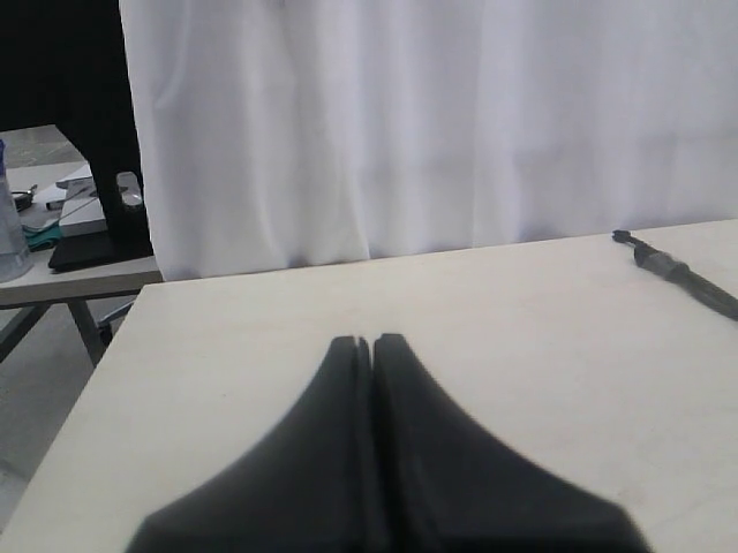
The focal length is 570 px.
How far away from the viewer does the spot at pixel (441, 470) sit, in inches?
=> ~3 in
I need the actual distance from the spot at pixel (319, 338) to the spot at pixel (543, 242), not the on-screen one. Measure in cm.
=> ~33 cm
